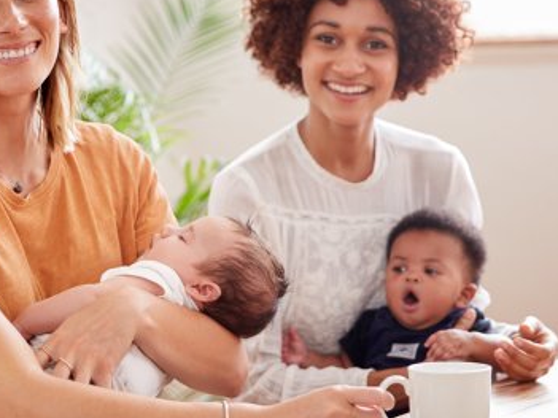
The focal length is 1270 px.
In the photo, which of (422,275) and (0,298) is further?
(422,275)

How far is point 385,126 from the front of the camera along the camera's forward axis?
2.67 metres

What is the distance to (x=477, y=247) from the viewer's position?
2.47 metres

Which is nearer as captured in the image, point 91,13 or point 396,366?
point 396,366

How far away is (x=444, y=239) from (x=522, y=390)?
487 mm

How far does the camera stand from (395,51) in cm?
257

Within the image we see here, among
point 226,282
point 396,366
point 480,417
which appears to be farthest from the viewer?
point 396,366

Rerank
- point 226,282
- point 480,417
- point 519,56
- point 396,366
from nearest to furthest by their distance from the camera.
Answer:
point 480,417 → point 226,282 → point 396,366 → point 519,56

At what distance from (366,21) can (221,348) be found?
2.96ft

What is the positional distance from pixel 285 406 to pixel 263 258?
1.29 ft

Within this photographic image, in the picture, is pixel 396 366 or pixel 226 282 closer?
pixel 226 282

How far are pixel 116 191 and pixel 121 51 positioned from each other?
232 cm

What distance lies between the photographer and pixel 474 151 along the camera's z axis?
378cm

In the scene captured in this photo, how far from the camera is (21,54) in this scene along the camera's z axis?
1908 mm

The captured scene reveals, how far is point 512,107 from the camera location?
3.69m

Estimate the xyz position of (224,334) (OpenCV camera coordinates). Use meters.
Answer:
(-0.08, 0.19, 1.91)

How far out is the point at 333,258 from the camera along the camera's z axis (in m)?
2.45

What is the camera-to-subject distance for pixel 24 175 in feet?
6.47

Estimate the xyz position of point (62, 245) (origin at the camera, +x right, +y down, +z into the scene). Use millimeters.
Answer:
(-335, 57, 1956)

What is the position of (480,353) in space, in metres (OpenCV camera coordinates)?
(0.34, 0.25, 2.19)

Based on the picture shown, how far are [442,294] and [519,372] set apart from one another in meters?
0.38

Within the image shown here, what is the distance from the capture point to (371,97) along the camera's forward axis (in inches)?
99.5

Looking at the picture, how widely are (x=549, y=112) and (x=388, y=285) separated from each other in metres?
1.40
